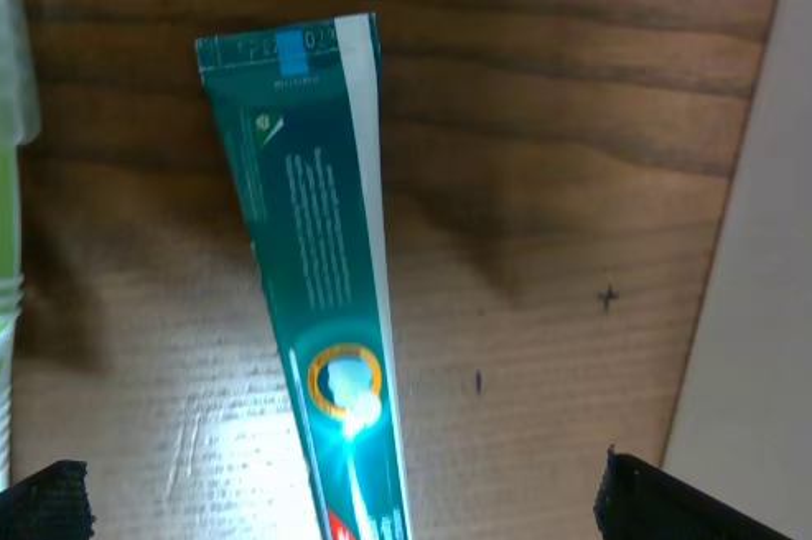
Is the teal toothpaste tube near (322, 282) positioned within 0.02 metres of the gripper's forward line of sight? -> no
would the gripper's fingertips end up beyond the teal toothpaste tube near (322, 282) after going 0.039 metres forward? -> yes
